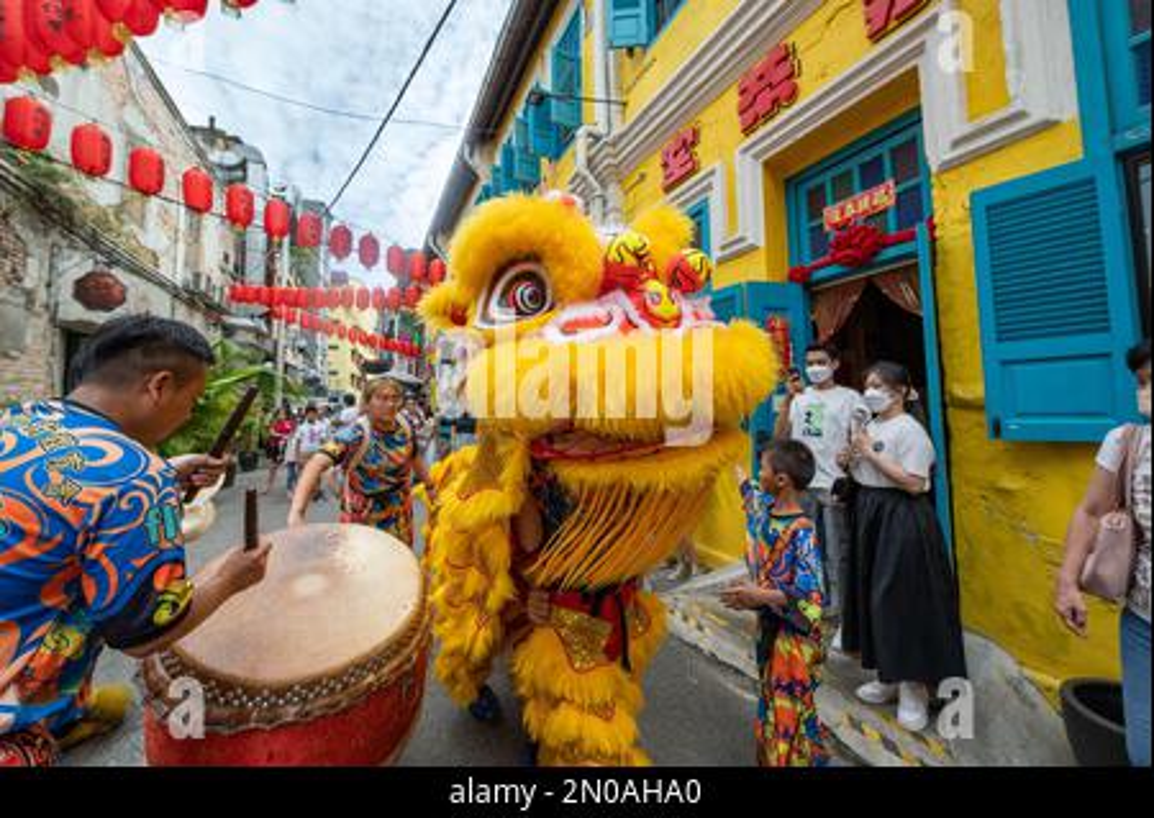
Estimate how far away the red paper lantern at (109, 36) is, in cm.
351.8
